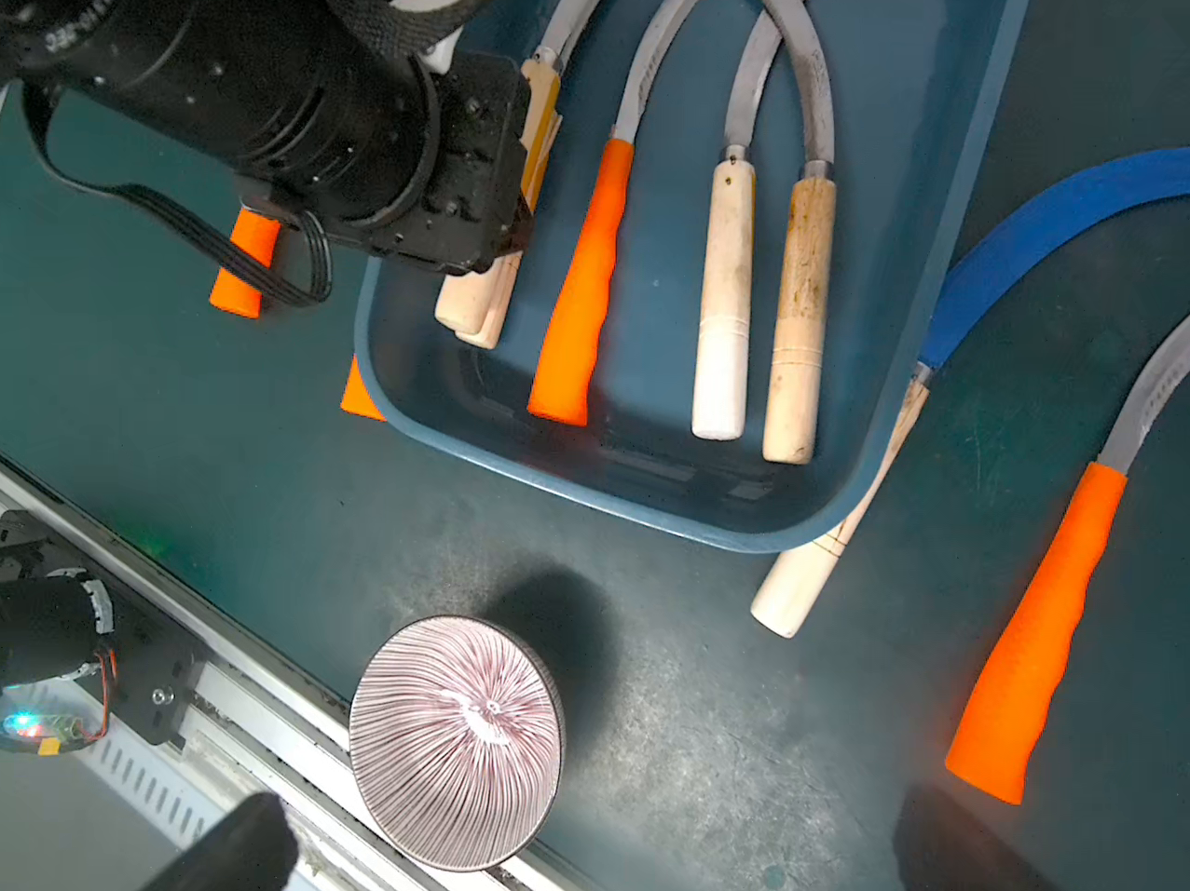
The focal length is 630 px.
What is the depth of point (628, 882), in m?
0.336
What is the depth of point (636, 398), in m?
0.341
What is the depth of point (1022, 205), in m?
0.291
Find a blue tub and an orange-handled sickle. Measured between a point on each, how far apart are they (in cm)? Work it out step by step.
Blue tub: at (916, 7), depth ~ 31.0 cm
Orange-handled sickle: at (568, 349), depth ~ 33.0 cm
Difference across the image ~ 23.0 cm
Depth difference = 33.0 - 31.0 = 2.0 cm
Total distance = sqrt(difference across the image**2 + depth difference**2) = sqrt(23.0**2 + 2.0**2) = 23.1 cm
